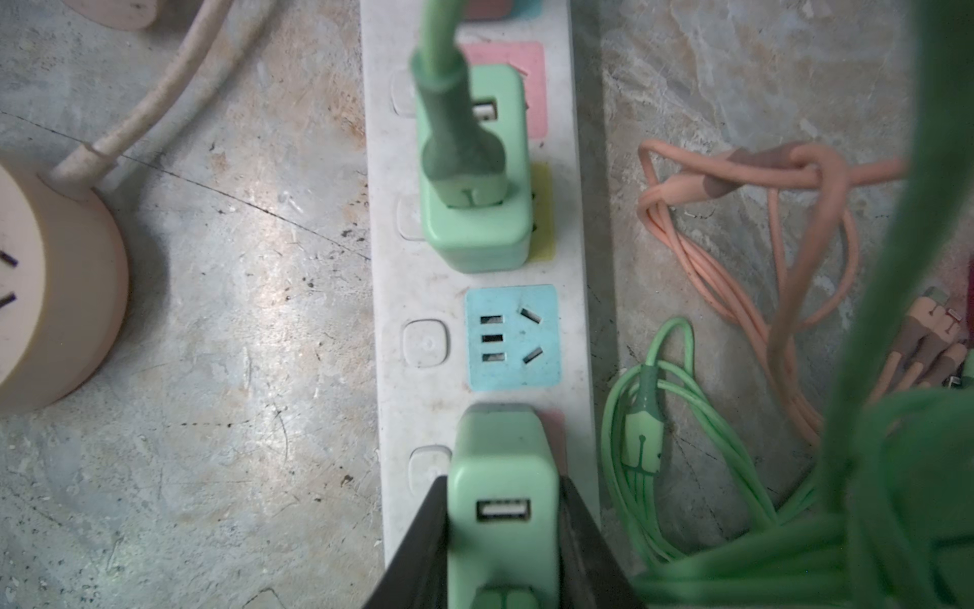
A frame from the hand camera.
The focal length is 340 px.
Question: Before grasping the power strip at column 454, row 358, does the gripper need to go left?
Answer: yes

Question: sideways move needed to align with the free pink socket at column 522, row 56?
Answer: 1.0 cm right

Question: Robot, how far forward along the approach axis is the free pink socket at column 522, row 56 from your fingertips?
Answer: about 8.7 cm

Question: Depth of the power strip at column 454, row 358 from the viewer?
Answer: about 12.1 cm

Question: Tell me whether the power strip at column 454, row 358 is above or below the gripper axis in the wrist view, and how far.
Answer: 1.5 cm up

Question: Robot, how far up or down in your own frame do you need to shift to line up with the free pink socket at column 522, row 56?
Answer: 10.6 cm up

